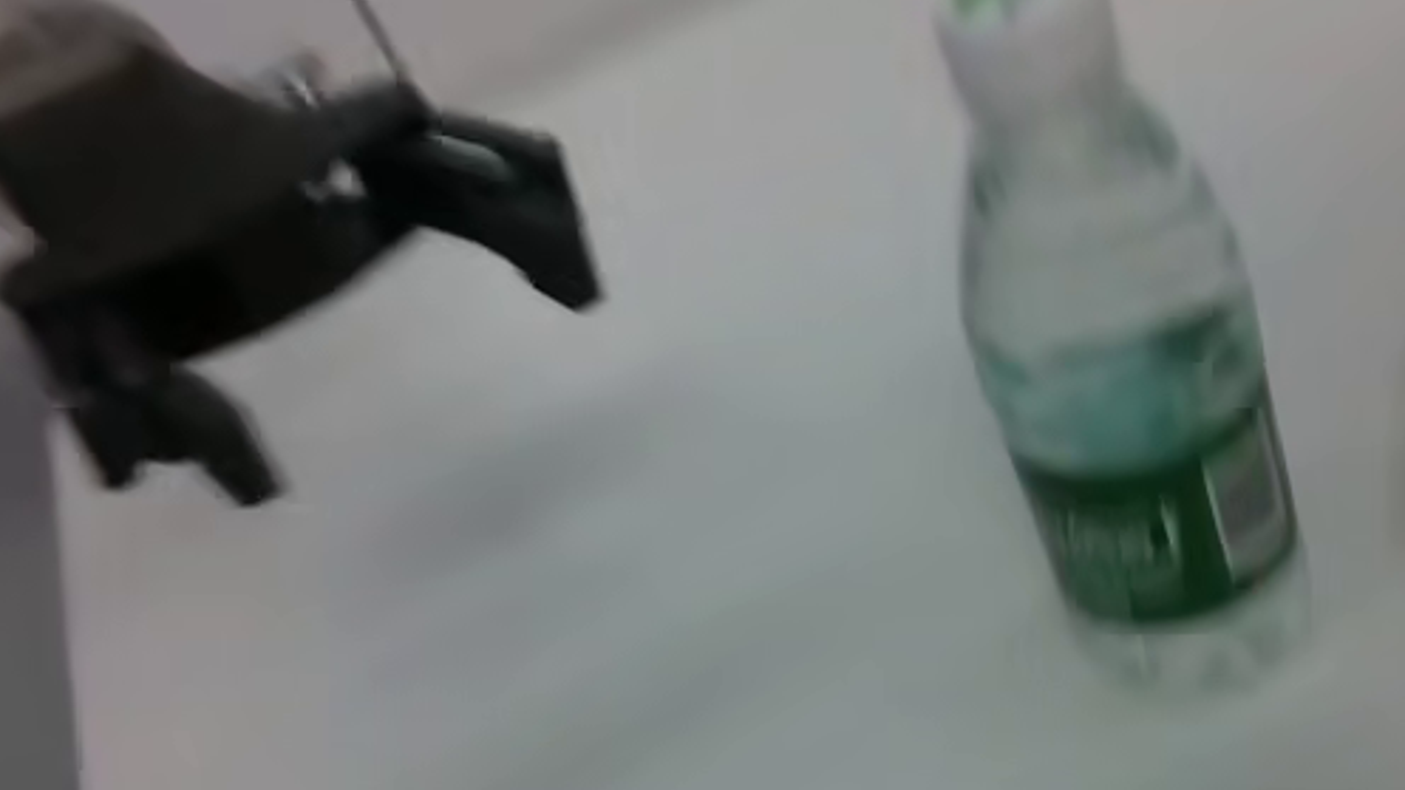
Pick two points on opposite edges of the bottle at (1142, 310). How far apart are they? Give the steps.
Actual size ~ 5.8 cm
Opposite edges: (970, 345), (1251, 289)
Apparent size = sqrt((1251 - 970)**2 + (345 - 289)**2) = 287 px
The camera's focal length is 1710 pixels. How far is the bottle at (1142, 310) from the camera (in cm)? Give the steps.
Depth = focal length * actual size / apparent size = 1710 * 5.8 / 287 = 34.6 cm
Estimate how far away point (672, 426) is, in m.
0.541
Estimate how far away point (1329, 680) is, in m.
0.397
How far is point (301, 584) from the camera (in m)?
0.545
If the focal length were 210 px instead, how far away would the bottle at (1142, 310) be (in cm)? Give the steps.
Depth = focal length * actual size / apparent size = 210 * 5.8 / 287 = 4.2 cm
